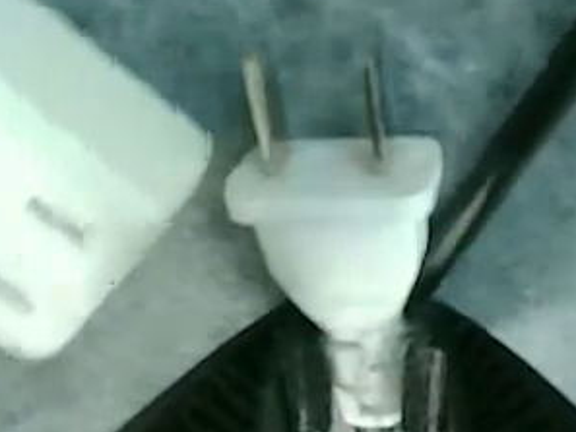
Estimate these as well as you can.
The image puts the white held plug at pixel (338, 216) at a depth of 9 cm.
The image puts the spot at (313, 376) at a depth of 11 cm.
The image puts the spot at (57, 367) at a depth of 13 cm.
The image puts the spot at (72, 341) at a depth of 13 cm.
